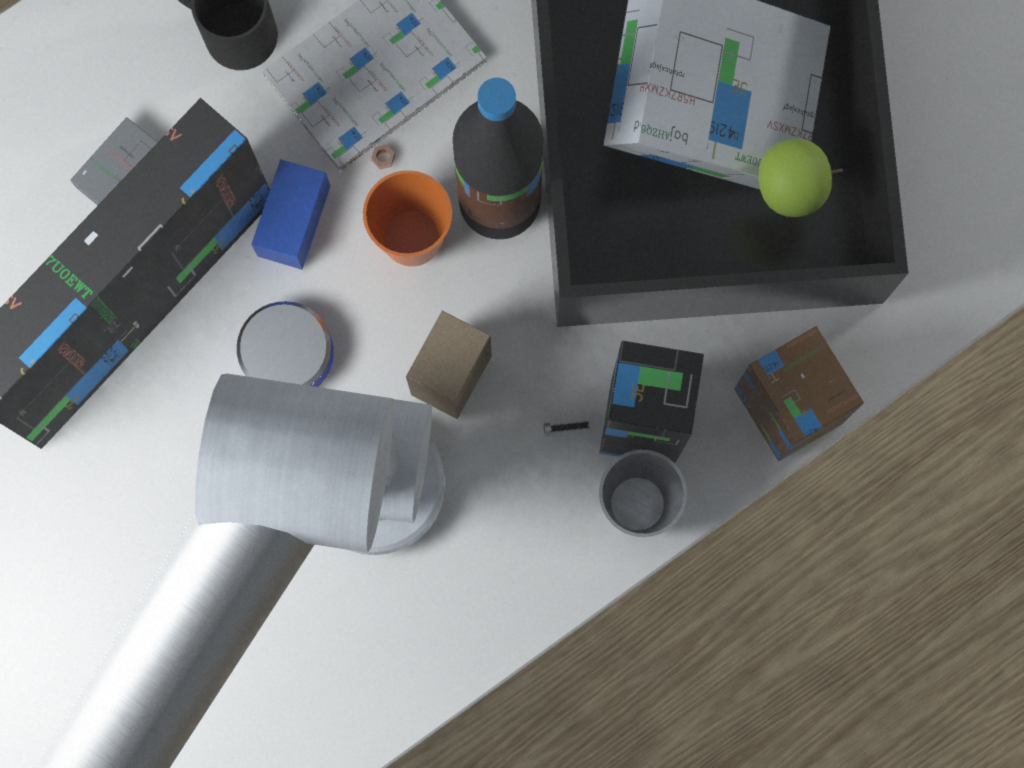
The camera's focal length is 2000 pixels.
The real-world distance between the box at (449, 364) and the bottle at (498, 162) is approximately 0.19 m.
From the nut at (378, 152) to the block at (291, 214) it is 0.11 m.
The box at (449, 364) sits 1.73 m from the camera.
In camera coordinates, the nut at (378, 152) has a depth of 1.86 m.
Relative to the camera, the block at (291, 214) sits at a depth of 1.80 m.
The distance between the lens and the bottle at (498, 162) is 1.64 m.
